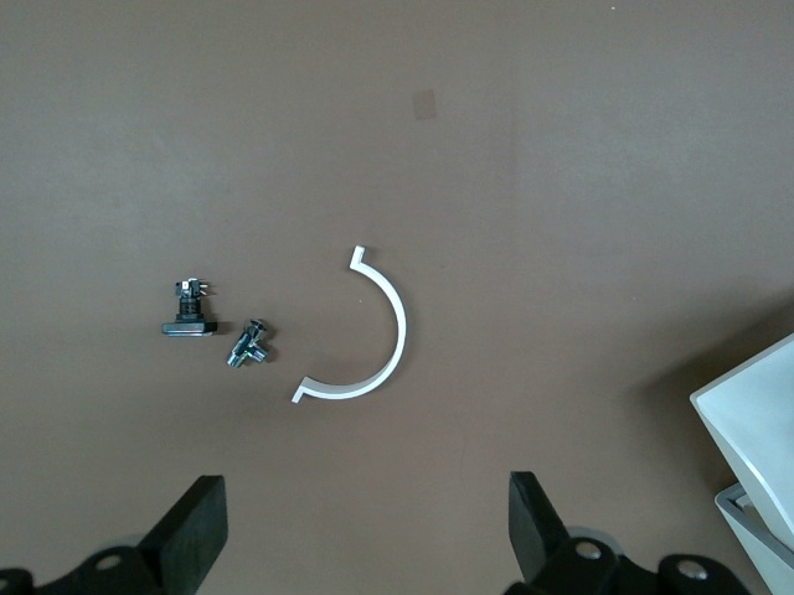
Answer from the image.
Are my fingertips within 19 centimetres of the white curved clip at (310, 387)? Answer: No.
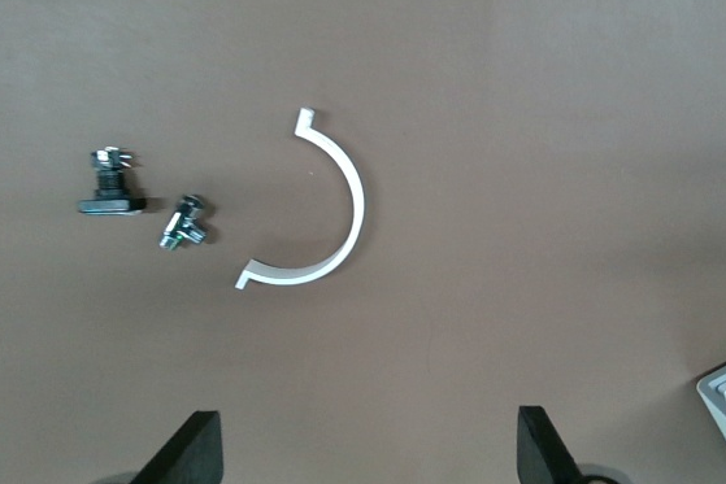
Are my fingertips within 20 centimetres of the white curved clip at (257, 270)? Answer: No.
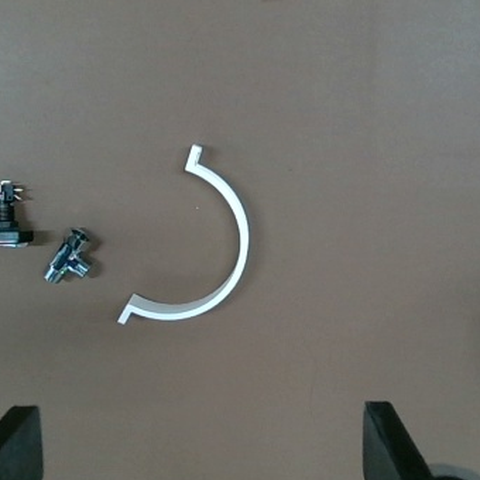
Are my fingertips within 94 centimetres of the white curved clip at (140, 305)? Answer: Yes.
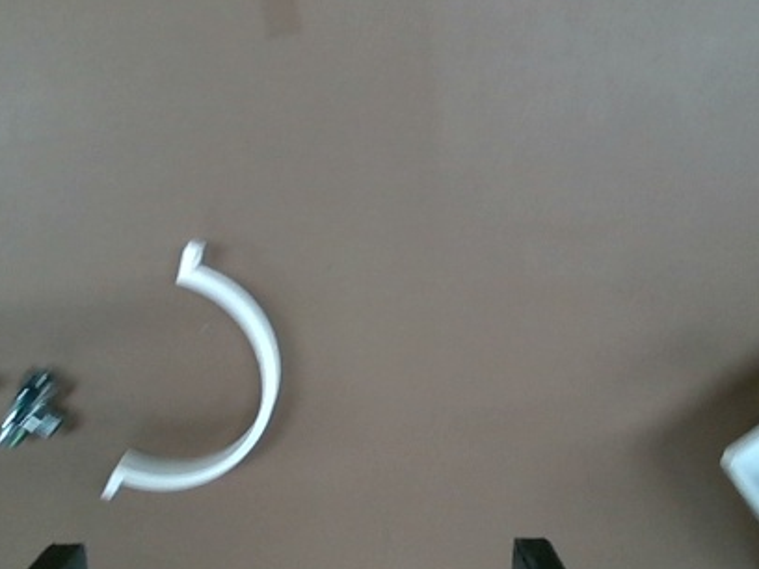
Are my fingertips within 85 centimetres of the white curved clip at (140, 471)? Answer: Yes.
